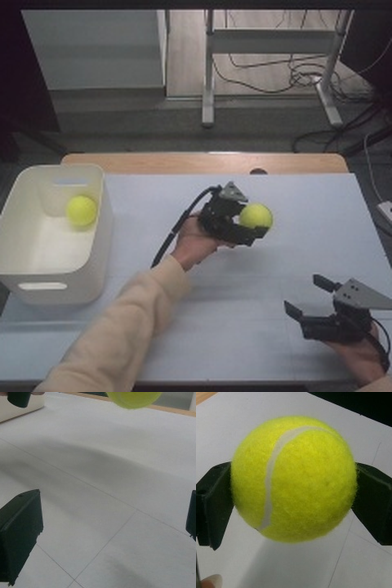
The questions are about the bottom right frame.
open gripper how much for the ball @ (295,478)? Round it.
about 0.06 m
